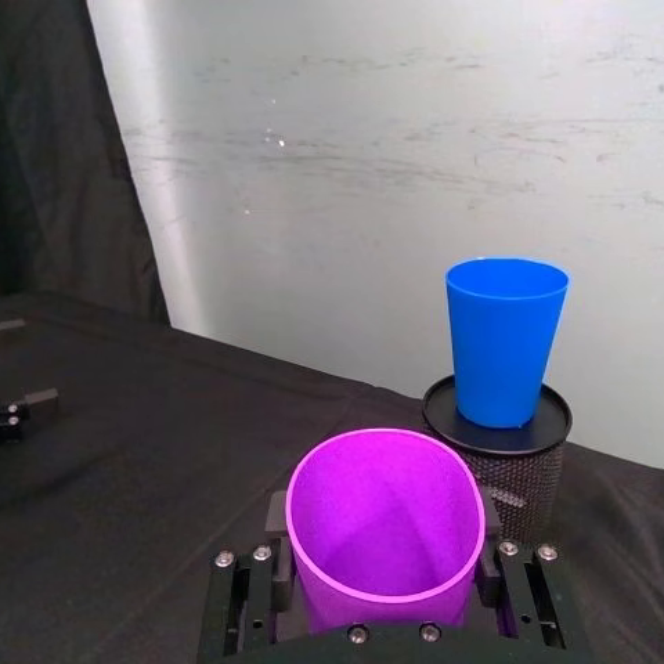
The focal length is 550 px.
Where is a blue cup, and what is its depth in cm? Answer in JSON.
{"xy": [505, 300], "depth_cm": 26.1}
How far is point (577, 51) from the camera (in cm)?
57.8
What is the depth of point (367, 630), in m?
0.10
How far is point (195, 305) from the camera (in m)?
1.08
